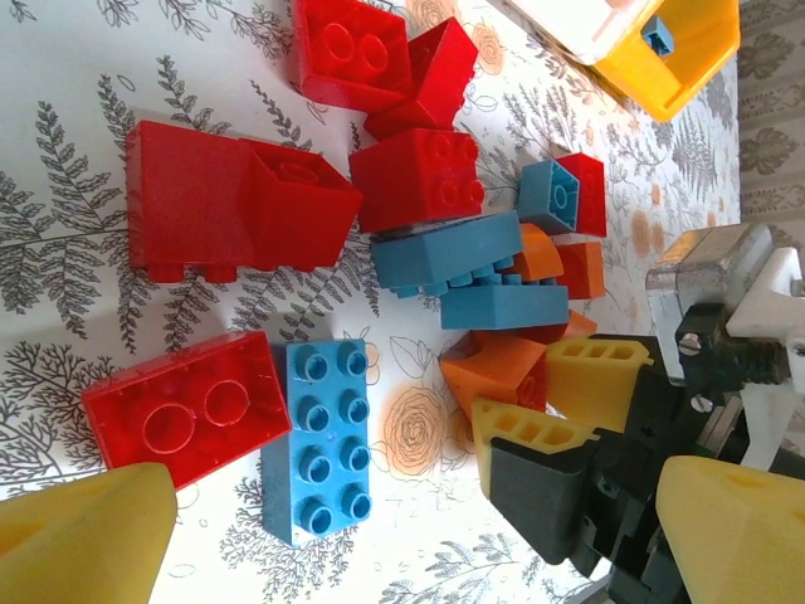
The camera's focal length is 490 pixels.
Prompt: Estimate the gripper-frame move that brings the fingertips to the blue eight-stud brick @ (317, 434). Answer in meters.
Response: It's 0.031 metres left, 0.036 metres down and 0.054 metres forward in the gripper's frame.

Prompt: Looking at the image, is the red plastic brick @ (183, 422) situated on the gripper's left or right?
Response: I'm going with left.

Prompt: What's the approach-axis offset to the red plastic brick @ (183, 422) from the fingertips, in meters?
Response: Around 0.032 metres to go.

